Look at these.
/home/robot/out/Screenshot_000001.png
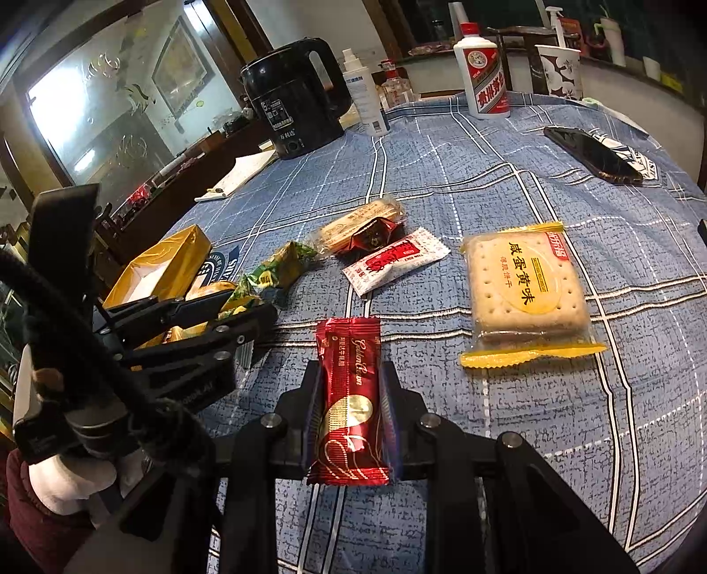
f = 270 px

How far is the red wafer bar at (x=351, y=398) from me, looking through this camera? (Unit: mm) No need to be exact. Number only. 109
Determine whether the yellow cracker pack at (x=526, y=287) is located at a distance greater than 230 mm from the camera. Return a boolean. False
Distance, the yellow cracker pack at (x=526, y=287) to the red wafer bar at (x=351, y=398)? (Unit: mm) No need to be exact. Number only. 108
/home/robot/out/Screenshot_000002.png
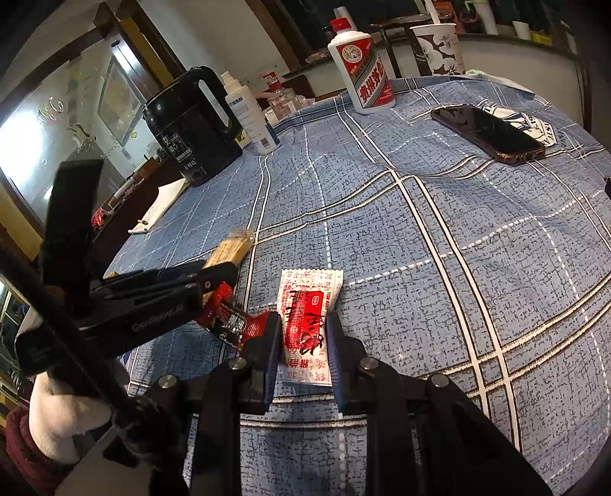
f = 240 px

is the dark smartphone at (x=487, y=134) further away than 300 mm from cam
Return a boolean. False
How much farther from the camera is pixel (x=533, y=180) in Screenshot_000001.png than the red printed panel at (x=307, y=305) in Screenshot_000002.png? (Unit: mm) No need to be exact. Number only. 62
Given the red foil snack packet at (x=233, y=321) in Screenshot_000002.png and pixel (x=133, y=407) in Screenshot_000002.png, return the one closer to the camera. pixel (x=133, y=407) in Screenshot_000002.png
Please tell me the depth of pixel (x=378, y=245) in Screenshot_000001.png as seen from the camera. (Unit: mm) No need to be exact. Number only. 208
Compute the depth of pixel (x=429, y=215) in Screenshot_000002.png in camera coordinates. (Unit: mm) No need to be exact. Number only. 147
